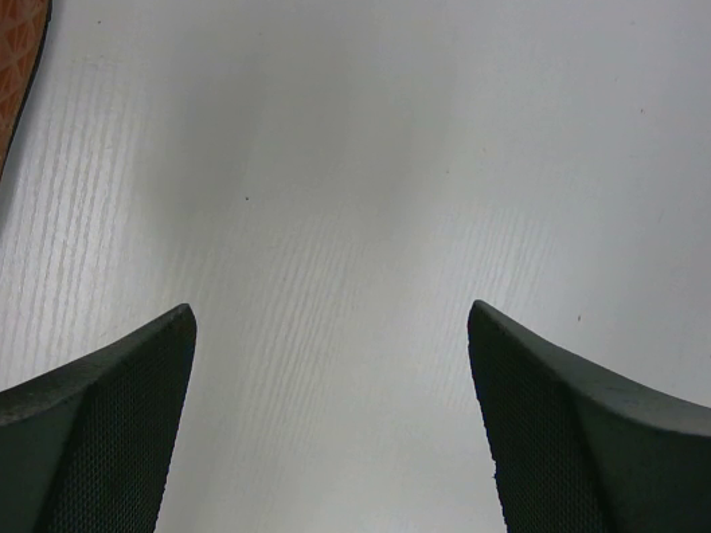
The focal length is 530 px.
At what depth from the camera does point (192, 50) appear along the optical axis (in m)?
0.237

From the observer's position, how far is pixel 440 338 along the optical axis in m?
0.320

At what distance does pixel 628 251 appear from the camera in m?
0.355

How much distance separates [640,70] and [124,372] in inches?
13.62

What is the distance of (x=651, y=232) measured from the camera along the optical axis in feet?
1.176

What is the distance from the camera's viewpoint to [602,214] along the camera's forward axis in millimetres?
341

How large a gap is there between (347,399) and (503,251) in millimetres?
128

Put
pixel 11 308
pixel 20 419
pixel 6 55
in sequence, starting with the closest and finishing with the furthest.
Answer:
pixel 20 419 → pixel 6 55 → pixel 11 308

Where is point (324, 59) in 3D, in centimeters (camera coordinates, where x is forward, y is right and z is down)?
(25.8, -1.5, -10.3)

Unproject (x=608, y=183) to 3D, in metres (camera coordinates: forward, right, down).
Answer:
(0.336, 0.159, -0.053)

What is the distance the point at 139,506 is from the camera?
10.7 cm

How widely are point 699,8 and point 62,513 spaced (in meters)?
0.414

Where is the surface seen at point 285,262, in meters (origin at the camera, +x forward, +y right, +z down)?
(0.276, -0.037, -0.002)

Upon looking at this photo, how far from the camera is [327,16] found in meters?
0.254

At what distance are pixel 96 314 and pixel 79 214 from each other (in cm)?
4.9

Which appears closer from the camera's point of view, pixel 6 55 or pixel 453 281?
pixel 6 55

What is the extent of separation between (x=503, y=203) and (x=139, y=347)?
250mm

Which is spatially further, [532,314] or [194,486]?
[532,314]

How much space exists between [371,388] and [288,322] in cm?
6.7

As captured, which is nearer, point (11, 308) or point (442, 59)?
point (11, 308)

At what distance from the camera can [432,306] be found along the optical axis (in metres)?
0.312

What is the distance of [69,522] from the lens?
0.261 ft

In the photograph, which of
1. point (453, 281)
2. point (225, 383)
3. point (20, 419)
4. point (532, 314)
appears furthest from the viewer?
point (532, 314)
